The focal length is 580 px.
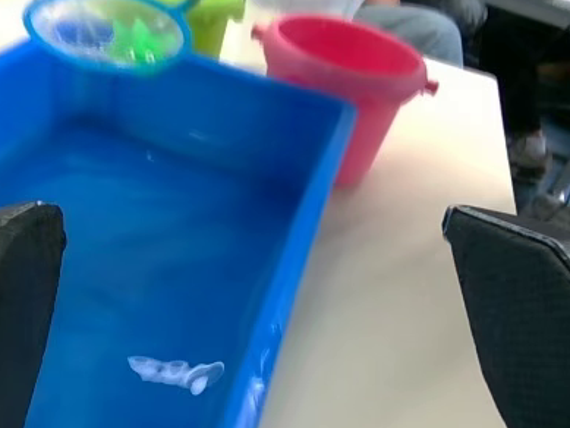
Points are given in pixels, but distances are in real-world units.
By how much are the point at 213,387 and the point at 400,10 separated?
3.131ft

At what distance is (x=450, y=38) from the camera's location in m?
1.03

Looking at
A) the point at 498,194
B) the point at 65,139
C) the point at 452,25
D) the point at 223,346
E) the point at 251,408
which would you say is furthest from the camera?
the point at 452,25

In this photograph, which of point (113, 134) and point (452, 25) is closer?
point (113, 134)

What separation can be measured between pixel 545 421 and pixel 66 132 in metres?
0.35

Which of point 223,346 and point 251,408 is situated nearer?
point 251,408

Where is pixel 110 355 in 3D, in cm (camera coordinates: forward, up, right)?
(23.0, -5.9, -7.3)

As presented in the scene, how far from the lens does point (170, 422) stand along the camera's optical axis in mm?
211

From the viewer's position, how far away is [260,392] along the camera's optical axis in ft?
0.56

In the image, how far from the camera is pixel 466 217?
95 millimetres

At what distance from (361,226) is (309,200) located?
148mm

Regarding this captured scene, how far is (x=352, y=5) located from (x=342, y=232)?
0.22 m

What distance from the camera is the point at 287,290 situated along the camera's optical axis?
0.20 m

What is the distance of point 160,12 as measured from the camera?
1.055 feet

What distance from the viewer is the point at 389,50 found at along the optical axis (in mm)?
423

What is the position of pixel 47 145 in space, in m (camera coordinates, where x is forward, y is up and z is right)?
(0.351, 0.043, -0.150)

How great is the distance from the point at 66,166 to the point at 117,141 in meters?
0.04

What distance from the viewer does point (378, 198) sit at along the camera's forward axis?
426 millimetres

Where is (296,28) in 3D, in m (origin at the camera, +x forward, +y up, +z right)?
(0.400, 0.124, 0.006)

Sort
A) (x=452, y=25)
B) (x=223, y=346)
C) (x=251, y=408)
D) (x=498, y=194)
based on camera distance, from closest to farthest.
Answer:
(x=251, y=408) → (x=223, y=346) → (x=498, y=194) → (x=452, y=25)

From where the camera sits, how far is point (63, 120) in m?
0.37

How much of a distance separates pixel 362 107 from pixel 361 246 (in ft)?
0.28

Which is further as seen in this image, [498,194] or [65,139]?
[498,194]
